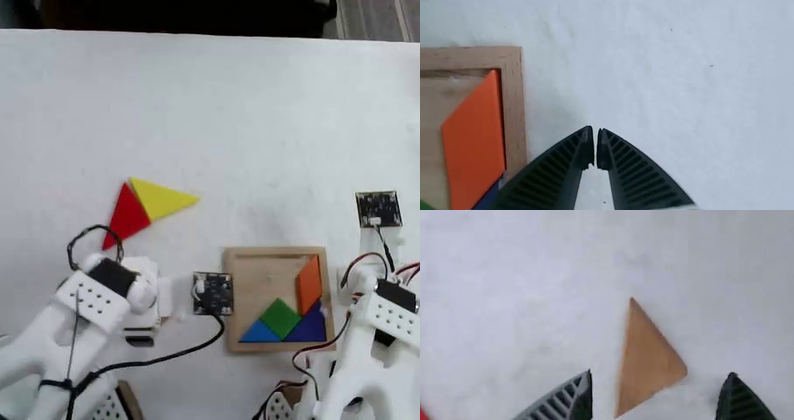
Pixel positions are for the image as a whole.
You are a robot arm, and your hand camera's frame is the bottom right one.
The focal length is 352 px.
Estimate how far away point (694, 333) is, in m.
0.127
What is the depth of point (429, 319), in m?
0.144
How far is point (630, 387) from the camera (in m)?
0.139
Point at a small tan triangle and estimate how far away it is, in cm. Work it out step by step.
Pixel: (646, 358)
Endpoints: (623, 357), (686, 366)
Apparent size = √((686 - 623)² + (366 - 357)²) = 64 px
Real size ≈ 2.4 cm
Depth = focal length × real size / apparent size = 352 × 2.4 / 64 = 13.2 cm
